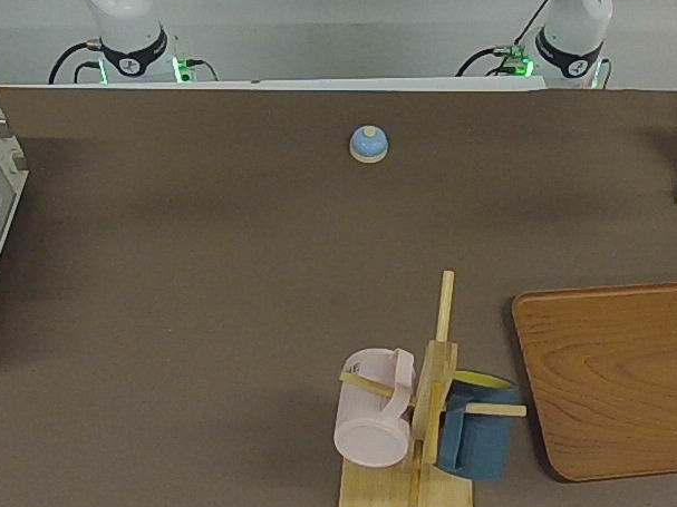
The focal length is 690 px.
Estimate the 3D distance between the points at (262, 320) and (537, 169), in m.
0.520
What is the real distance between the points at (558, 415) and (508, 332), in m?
0.131
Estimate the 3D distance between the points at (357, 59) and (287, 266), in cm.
112.0
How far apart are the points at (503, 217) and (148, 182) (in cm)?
57.3
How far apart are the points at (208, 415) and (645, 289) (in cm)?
64.5
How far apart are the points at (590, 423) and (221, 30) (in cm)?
144.3
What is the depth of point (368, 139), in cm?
113.5
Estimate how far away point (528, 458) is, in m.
0.868
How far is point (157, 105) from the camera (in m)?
1.215
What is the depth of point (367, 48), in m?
1.963
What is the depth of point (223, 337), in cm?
95.8
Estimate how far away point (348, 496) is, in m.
0.828
